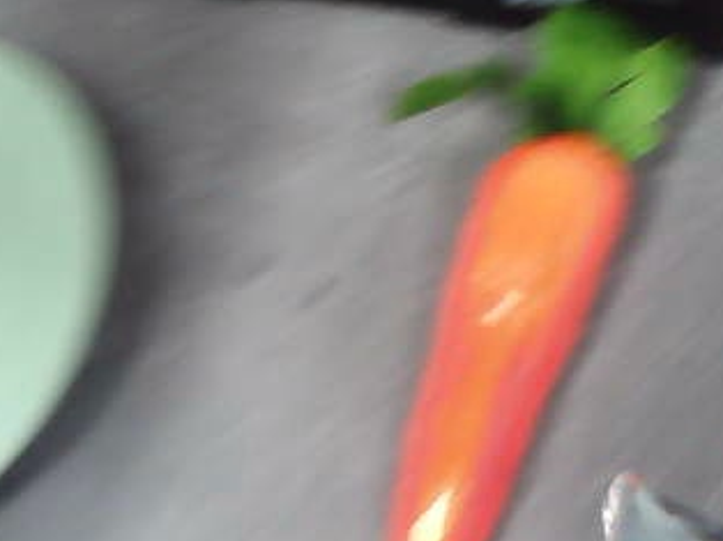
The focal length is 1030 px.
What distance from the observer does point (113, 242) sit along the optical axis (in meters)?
0.36

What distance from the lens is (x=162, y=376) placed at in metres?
0.34

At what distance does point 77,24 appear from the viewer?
0.41 metres

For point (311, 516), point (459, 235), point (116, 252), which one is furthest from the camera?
point (116, 252)

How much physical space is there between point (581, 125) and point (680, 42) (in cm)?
4.3

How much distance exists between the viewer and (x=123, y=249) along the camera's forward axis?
0.36m

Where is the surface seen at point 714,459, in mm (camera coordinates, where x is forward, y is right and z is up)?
(292, 95, -52)

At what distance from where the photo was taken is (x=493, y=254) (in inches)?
11.48

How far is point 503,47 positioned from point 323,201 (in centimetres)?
8.0

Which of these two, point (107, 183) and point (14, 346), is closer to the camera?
point (14, 346)

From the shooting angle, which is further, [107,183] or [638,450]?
[107,183]

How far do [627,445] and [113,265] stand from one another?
0.18m

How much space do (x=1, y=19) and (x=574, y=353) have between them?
26.5cm

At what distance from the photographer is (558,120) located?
1.057 feet

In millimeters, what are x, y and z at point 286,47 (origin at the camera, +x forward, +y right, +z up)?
(380, -27, 81)

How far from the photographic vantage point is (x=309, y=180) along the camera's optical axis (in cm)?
35.4

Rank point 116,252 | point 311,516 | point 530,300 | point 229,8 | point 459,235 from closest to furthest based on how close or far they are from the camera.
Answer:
point 530,300, point 311,516, point 459,235, point 116,252, point 229,8

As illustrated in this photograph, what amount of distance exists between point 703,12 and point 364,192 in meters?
0.12

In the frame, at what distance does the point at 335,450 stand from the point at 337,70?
138 millimetres

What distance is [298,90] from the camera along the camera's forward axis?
0.37 metres

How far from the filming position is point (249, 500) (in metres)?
0.31

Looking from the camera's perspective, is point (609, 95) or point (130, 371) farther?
point (130, 371)

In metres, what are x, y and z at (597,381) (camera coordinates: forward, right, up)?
(0.307, 0.068, -0.032)
